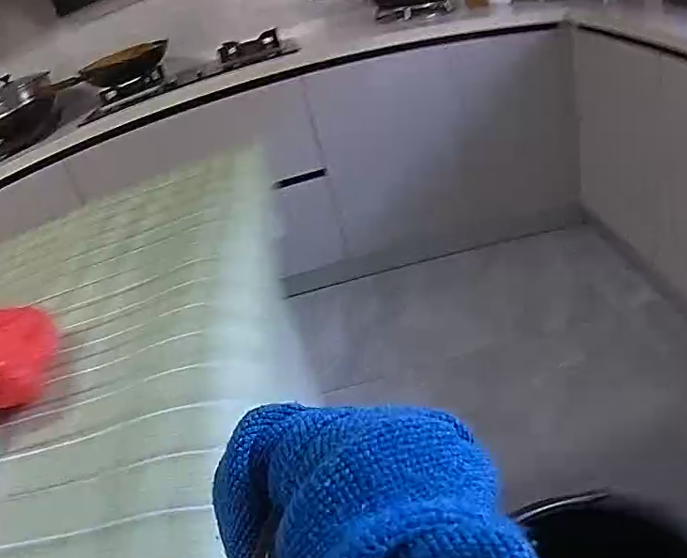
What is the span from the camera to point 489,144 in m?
1.81

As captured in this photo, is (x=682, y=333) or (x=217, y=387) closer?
(x=217, y=387)

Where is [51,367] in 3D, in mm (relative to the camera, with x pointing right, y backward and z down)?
(-199, -353, 53)

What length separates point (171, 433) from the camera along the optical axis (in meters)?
0.27

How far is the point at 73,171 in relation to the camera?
5.416ft

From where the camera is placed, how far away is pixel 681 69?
114.8 centimetres

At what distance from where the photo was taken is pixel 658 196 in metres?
1.44

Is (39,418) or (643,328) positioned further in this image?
(643,328)

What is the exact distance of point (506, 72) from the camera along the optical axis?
1.69 meters

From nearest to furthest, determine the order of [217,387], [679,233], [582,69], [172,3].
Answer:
[217,387]
[679,233]
[582,69]
[172,3]

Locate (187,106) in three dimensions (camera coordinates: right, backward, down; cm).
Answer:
(-46.4, -164.0, -52.7)

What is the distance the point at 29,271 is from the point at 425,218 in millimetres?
1533

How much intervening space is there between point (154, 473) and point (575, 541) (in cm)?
32.3

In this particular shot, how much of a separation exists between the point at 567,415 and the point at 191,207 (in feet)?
3.57

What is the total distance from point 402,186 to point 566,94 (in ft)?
2.06

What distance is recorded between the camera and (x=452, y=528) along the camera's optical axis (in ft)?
0.26

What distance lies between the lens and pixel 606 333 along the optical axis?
1.50 m
